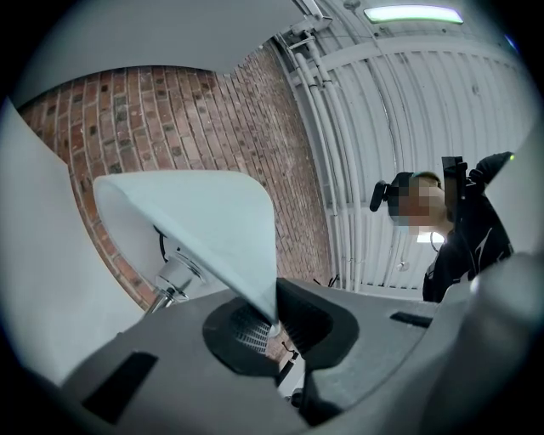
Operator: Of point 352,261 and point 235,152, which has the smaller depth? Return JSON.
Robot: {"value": "point 235,152"}
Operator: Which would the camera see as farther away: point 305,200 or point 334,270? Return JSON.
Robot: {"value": "point 334,270"}
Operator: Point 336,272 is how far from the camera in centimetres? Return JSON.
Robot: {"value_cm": 205}
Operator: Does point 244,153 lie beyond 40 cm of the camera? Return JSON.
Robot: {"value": true}
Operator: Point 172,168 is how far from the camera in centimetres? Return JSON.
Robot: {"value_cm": 40}
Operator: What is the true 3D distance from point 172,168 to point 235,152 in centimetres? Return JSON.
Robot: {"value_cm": 32}
